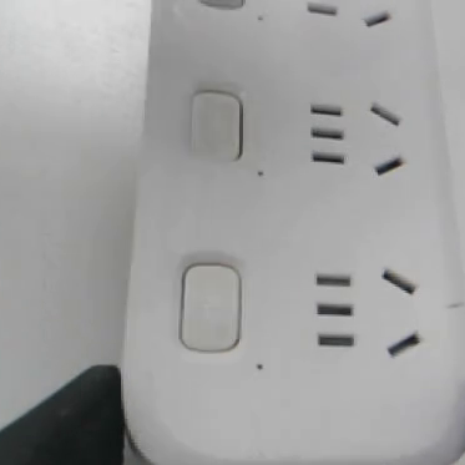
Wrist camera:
What three-part shift, in the hand's frame, reaches the switch at pixel 210,306?
A) 2 cm to the left / 3 cm up / 0 cm back B) 2 cm to the left / 3 cm down / 0 cm back
A)

Distance and direction, both horizontal and vertical, from the gripper's aim to the white power strip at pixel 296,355?
A) 0 cm to the left / 2 cm up B) 0 cm to the left / 2 cm down
A)

